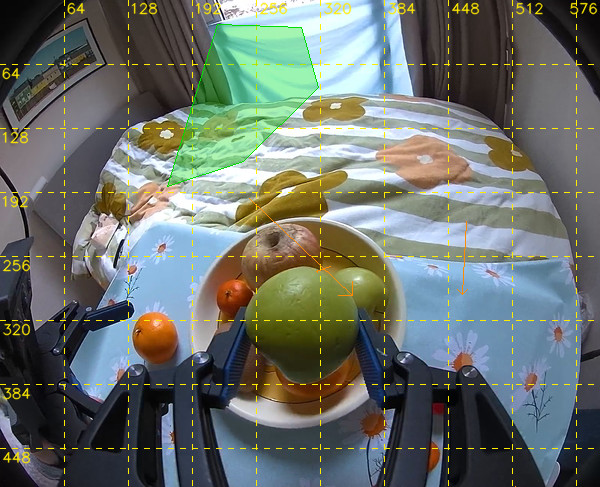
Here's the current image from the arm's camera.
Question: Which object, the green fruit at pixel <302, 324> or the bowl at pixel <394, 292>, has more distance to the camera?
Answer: bowl

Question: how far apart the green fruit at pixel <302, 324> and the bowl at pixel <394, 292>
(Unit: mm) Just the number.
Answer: 121

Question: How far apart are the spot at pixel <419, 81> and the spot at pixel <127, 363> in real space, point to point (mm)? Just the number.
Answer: 1503

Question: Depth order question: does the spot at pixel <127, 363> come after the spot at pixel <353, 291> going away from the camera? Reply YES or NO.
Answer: YES

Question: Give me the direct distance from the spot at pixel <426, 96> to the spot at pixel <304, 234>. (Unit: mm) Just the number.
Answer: 1286

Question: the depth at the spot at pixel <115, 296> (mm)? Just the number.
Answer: 292

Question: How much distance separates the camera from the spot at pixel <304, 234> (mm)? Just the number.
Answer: 193

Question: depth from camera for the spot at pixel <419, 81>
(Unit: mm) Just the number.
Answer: 830

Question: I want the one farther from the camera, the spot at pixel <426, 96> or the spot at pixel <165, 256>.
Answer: spot at pixel <426, 96>

